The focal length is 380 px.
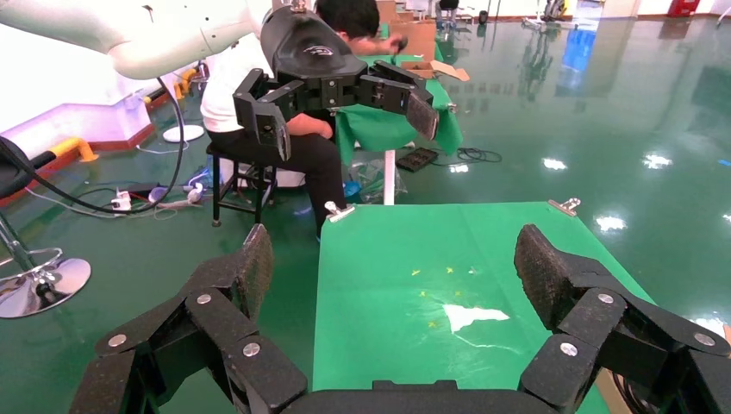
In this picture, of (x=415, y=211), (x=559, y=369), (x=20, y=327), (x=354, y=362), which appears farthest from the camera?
(x=20, y=327)

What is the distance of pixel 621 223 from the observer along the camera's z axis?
1897 mm

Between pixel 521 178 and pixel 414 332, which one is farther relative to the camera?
pixel 521 178

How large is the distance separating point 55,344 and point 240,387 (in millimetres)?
1811

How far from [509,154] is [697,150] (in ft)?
4.279

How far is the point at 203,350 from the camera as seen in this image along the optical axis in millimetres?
97

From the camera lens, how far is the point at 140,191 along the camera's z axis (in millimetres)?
2285

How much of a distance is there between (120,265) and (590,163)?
9.041ft

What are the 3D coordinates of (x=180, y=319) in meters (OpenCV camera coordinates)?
(-0.049, 0.028, 0.098)

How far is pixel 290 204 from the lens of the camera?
214.2cm

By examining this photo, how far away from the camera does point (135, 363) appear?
81 mm

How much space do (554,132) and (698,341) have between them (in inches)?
122.19

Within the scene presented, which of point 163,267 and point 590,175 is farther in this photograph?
point 590,175

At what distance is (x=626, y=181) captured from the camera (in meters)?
2.230

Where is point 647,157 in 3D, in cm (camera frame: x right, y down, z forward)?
(186.5, -35.9, 248.2)

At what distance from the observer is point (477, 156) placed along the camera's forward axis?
2526 mm

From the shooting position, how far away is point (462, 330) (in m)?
0.604

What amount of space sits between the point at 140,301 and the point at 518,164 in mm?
2219

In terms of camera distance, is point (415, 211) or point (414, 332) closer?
point (414, 332)

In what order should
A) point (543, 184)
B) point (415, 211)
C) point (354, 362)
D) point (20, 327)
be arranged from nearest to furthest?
point (354, 362)
point (415, 211)
point (20, 327)
point (543, 184)

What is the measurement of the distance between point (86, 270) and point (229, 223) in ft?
2.178

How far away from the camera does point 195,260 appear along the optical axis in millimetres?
1783

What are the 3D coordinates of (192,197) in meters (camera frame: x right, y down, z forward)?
(-1.029, -0.083, 2.200)
